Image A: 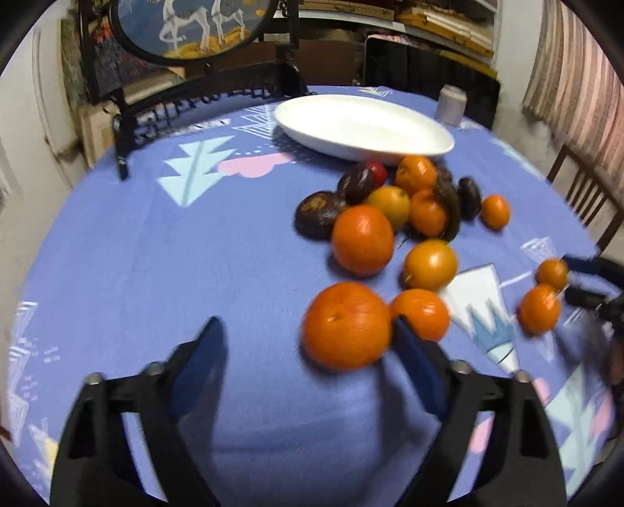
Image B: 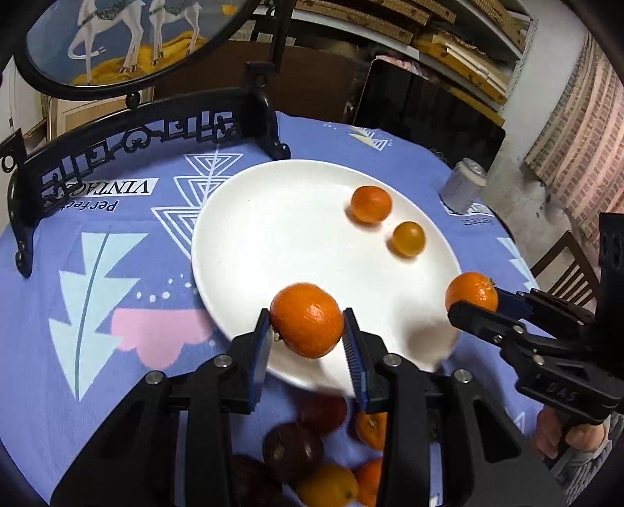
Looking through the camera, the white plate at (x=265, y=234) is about 22.2 cm away.
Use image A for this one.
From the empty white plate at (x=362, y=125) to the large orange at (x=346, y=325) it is 34.1 cm.
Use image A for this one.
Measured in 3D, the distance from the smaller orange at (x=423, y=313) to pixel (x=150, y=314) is 17.1 cm.
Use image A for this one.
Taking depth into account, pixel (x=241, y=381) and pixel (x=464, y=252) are 20.2 cm apart.
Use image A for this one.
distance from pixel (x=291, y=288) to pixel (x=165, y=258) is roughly 10.5 cm
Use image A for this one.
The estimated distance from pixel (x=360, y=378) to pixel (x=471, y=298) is 10.8 cm.
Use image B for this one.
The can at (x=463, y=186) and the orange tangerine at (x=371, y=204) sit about 22.1 cm from each other.
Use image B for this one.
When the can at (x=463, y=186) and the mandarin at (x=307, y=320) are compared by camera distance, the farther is the can.
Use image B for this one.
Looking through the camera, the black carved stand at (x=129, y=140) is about 20.7 cm away.
